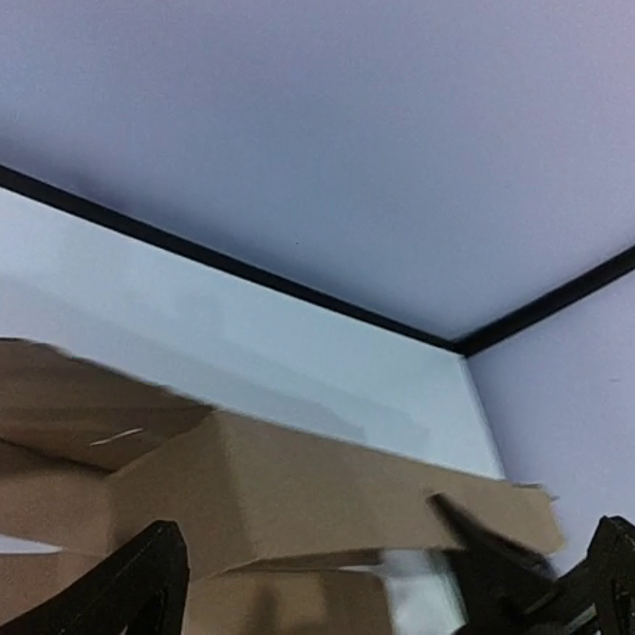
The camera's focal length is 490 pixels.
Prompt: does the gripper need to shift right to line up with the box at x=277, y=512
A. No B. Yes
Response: A.

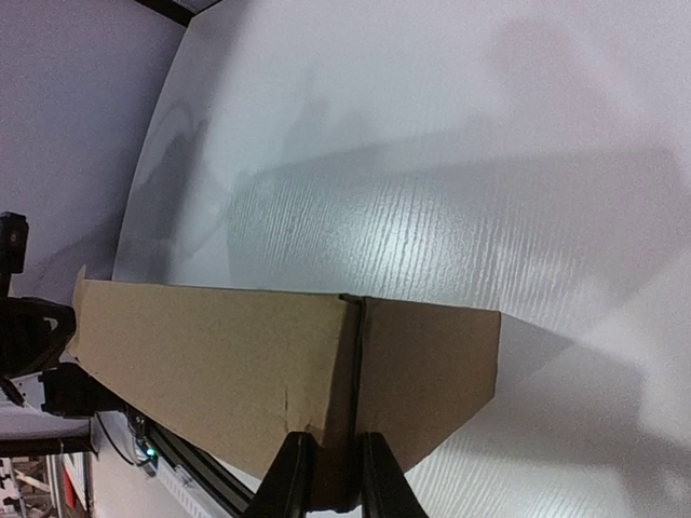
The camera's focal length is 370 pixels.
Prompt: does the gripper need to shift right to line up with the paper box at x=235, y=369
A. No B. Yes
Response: A.

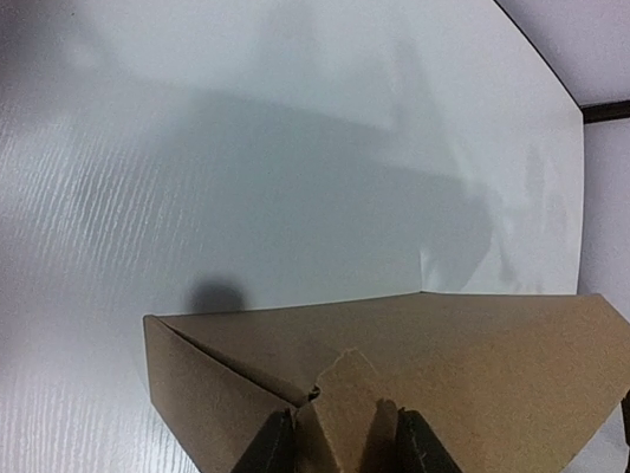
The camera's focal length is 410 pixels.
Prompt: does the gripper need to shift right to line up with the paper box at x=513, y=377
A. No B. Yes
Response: B.

